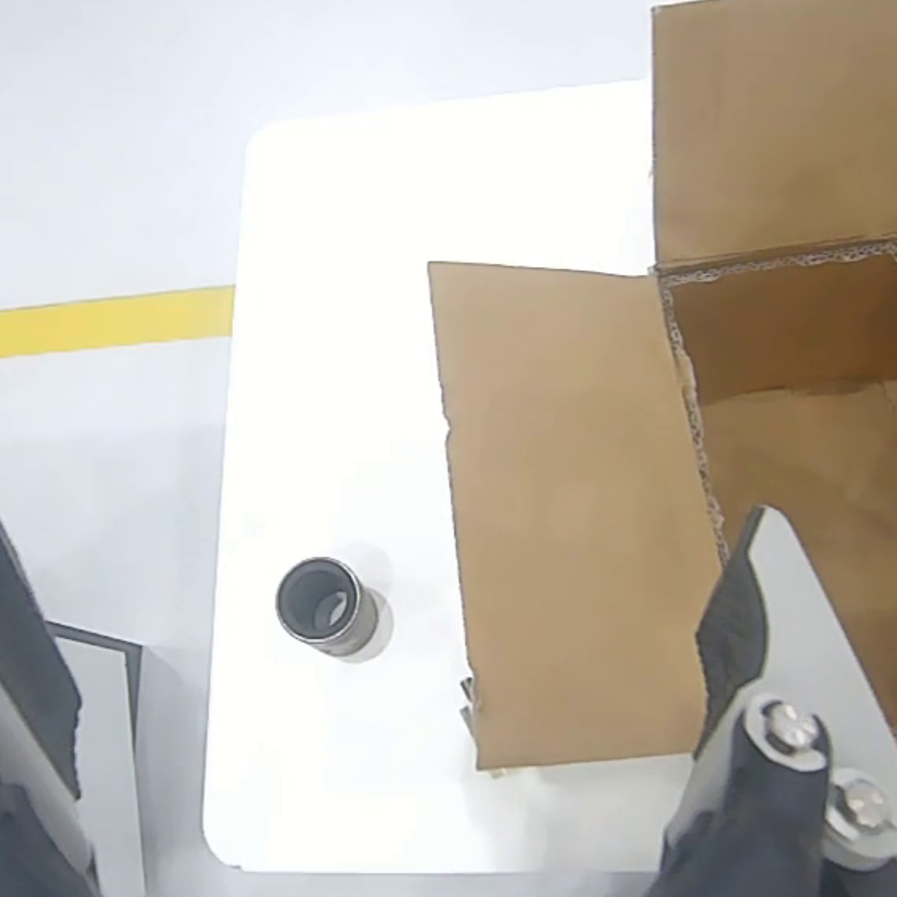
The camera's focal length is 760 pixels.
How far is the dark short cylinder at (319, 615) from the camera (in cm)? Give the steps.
Actual span ≈ 4.9 cm
Edge pixels: (296, 639), (357, 579)
Span in pixels = √((357 - 296)² + (639 - 579)²) = 86 px
Distance from the camera = focal length · actual span / span in pixels = 760 · 4.9 / 86 = 43.3 cm
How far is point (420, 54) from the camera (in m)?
1.477
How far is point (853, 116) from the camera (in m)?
0.342
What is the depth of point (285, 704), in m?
0.496
